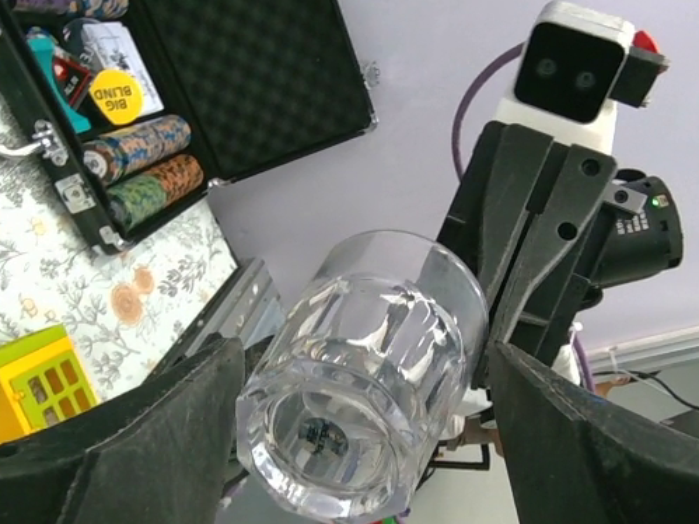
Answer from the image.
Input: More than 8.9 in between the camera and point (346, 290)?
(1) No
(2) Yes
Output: (1) No
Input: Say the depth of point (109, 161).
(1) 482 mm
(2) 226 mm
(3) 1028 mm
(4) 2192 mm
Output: (1) 482 mm
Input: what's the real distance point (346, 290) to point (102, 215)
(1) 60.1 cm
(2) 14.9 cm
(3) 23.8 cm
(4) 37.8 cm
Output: (4) 37.8 cm
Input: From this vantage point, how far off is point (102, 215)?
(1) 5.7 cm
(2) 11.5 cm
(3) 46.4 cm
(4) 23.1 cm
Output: (3) 46.4 cm
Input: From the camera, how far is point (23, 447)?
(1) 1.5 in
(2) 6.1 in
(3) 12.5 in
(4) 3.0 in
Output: (4) 3.0 in
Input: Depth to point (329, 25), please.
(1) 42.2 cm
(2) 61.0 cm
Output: (2) 61.0 cm
